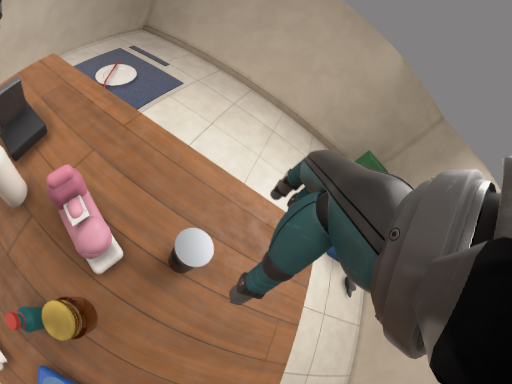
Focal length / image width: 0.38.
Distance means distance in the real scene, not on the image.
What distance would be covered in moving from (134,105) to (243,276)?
1989 millimetres

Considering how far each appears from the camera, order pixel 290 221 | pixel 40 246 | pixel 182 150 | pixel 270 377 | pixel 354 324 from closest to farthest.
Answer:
pixel 290 221 < pixel 40 246 < pixel 270 377 < pixel 182 150 < pixel 354 324

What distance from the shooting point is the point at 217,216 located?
0.58m

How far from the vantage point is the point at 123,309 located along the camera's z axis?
1.061ft

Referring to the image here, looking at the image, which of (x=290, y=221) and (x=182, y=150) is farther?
(x=182, y=150)

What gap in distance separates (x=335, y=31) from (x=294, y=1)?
2.183 ft

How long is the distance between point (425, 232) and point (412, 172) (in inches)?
120.32

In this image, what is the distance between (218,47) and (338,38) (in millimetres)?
1744

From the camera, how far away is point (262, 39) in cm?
215.5

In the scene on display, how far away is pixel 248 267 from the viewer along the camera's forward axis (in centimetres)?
54.8

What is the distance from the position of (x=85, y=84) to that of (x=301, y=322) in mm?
2049

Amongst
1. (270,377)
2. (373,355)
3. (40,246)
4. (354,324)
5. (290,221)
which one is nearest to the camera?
(290,221)

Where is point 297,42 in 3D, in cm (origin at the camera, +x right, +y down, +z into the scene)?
(55.6, -200.3, 205.6)

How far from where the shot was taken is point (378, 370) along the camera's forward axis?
3.368ft

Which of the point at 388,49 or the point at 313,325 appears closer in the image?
the point at 313,325

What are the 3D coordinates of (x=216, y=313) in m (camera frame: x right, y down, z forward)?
(-0.102, 0.315, 0.434)

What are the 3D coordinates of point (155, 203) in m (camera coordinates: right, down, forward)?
(-0.279, 0.032, 0.496)

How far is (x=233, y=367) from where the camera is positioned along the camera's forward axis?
0.37 metres

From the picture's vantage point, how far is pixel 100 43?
1.62 m

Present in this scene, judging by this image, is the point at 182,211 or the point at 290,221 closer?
the point at 290,221

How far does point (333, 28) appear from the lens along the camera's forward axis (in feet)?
5.76

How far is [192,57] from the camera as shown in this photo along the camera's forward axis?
2446mm

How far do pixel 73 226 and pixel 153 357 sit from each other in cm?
34.1
